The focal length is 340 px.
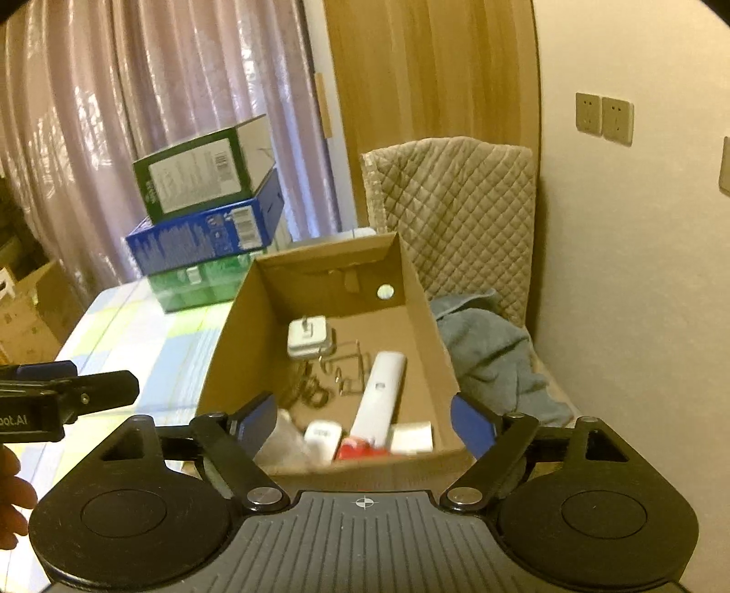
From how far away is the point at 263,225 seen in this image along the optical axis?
0.542 meters

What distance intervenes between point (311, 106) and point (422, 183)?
2.958 feet

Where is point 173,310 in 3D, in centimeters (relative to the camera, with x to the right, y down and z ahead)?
(-39.2, -1.0, 62.6)

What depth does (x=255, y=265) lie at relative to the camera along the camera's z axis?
0.468m

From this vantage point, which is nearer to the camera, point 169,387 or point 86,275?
point 169,387

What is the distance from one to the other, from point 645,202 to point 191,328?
2.923 ft

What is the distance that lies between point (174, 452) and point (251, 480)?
0.103 ft

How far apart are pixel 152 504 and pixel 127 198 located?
1.825m

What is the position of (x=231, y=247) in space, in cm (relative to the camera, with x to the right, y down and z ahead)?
(-23.2, -11.9, 55.9)

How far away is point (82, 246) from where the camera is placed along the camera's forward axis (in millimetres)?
1393

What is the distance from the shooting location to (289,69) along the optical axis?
1174 millimetres

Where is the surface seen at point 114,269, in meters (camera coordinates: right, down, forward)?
(-1.397, -0.256, 1.535)

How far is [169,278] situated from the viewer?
0.580 meters

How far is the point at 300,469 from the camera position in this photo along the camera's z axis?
20.7 centimetres

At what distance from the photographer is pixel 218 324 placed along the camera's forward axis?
57.7 cm

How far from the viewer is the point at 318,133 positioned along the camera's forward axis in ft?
4.378

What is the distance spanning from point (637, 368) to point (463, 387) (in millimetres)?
405

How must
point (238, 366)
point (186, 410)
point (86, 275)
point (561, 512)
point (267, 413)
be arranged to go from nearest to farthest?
point (561, 512) < point (267, 413) < point (238, 366) < point (186, 410) < point (86, 275)

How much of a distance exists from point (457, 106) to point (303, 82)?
892mm

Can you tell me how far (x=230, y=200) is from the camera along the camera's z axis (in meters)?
0.512

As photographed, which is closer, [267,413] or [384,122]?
[267,413]

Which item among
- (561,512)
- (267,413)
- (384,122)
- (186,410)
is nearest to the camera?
(561,512)

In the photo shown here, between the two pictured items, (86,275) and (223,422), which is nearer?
(223,422)
